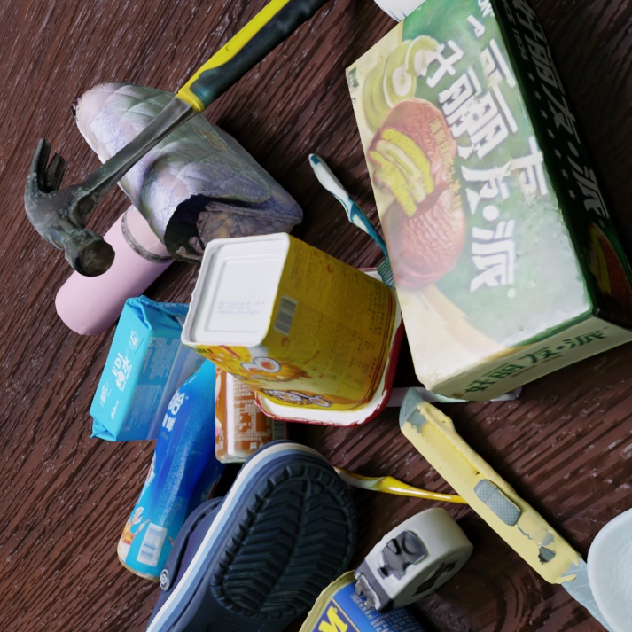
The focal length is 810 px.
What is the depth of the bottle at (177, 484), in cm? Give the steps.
Opposite edges: (215, 366), (139, 576)
Physical size across the view ~ 19.1 cm
Size in the image = sqrt((215 - 139)**2 + (576 - 366)**2) = 223 px
Depth = focal length * physical size / size in the image = 810 * 19.1 / 223 = 69.4 cm
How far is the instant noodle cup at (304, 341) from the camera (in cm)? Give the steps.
Opposite edges: (181, 331), (401, 331)
Physical size across the view ~ 14.8 cm
Size in the image = 401 - 181 = 220 px
Depth = focal length * physical size / size in the image = 810 * 14.8 / 220 = 54.5 cm
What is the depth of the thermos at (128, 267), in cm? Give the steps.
Opposite edges: (153, 231), (63, 323)
Physical size across the view ~ 12.7 cm
Size in the image = sqrt((153 - 63)**2 + (323 - 231)**2) = 129 px
Depth = focal length * physical size / size in the image = 810 * 12.7 / 129 = 79.7 cm
